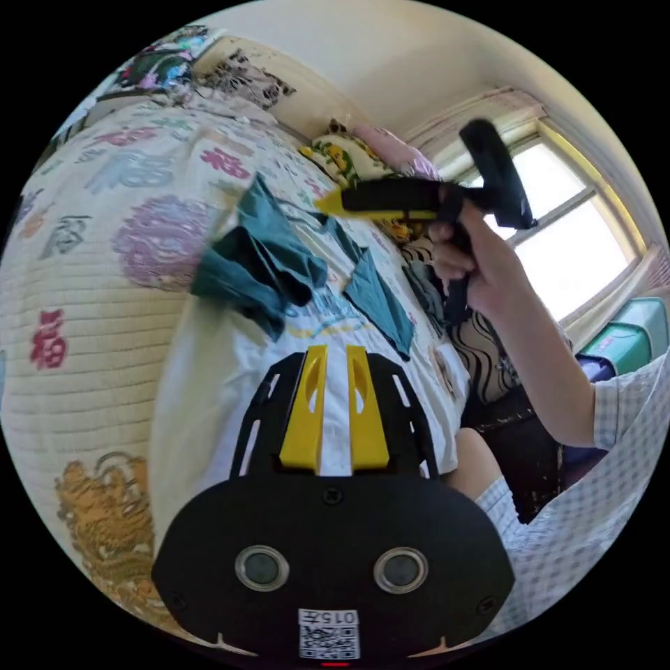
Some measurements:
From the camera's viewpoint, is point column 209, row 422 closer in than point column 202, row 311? yes
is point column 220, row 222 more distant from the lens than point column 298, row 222 no
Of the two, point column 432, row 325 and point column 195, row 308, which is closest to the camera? point column 195, row 308
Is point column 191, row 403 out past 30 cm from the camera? no
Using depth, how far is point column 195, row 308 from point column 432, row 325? 104.3 cm
